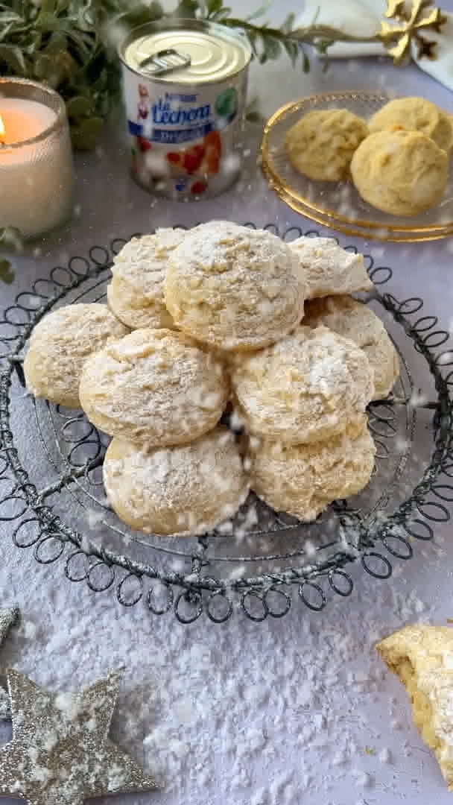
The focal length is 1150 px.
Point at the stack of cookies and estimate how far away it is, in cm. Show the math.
Position in the image: (217, 366)
Edge pixels: (27, 379), (398, 370)
Size in the image = sqrt((398 - 27)**2 + (379 - 370)**2) = 371 px
Physical size ~ 16.2 cm
Distance from the camera = focal length * physical size / size in the image = 1150 * 16.2 / 371 = 50.2 cm
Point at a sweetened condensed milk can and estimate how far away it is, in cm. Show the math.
Position in the image: (185, 106)
Edge pixels: (183, 19), (185, 200)
Size in the image = sqrt((185 - 183)**2 + (200 - 19)**2) = 181 px
Physical size ~ 10.2 cm
Distance from the camera = focal length * physical size / size in the image = 1150 * 10.2 / 181 = 64.8 cm
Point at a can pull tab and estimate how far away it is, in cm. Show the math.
Position in the image: (165, 62)
Edge pixels: (139, 66), (190, 58)
Size in the image = sqrt((190 - 139)**2 + (66 - 58)**2) = 52 px
Physical size ~ 2.8 cm
Distance from the camera = focal length * physical size / size in the image = 1150 * 2.8 / 52 = 61.9 cm
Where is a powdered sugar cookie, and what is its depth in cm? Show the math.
Position in the image: (153, 388)
Edge pixels: (81, 384), (228, 391)
Size in the image = sqrt((228 - 81)**2 + (391 - 384)**2) = 147 px
Physical size ~ 6.3 cm
Distance from the camera = focal length * physical size / size in the image = 1150 * 6.3 / 147 = 49.3 cm
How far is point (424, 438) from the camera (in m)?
0.578
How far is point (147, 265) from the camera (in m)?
0.540
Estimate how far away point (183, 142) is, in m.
0.656
